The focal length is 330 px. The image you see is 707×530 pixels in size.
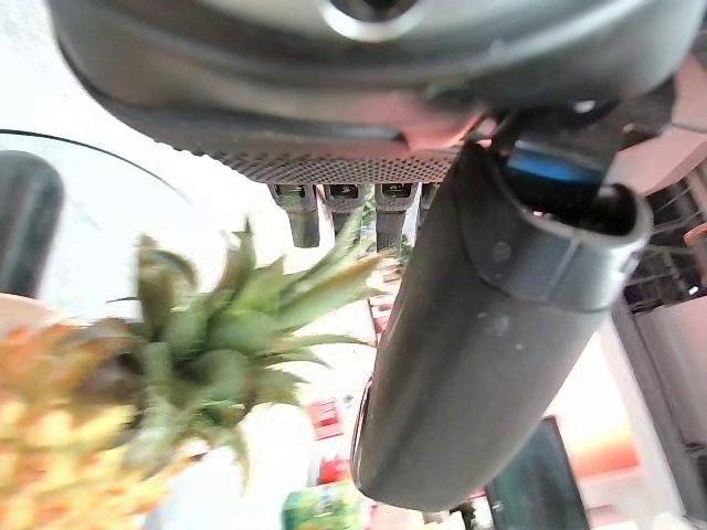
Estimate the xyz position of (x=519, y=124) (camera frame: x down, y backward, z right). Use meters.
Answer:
(-0.023, -0.049, 0.022)

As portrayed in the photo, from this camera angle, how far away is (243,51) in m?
0.041

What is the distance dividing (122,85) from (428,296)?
0.058 metres

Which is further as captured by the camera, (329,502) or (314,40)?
(329,502)

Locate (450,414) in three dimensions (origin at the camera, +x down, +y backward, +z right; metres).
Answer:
(0.030, -0.073, 0.018)

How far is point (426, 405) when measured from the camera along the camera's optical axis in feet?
0.243

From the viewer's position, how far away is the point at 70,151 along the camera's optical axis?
0.284 m

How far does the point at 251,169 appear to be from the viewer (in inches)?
3.03

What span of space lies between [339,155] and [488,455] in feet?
0.247

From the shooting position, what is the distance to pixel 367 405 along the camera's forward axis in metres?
0.097

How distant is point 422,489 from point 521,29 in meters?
0.102

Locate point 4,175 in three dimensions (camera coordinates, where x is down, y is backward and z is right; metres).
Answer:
(-0.074, -0.232, -0.257)

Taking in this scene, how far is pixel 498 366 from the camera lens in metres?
0.062

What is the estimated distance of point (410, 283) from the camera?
7.3 cm

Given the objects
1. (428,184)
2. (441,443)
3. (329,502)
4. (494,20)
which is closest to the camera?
(494,20)

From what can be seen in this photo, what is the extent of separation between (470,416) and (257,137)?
0.068 metres

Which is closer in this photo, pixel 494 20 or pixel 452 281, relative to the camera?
pixel 494 20

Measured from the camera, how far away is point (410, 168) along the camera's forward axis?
2.98 inches

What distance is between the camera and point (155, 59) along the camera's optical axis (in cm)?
4.2

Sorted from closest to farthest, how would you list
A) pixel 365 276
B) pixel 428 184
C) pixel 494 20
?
pixel 494 20
pixel 428 184
pixel 365 276

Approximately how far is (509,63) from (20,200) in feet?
1.090

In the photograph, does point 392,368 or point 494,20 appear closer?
point 494,20

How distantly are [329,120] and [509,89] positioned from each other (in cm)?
2.5
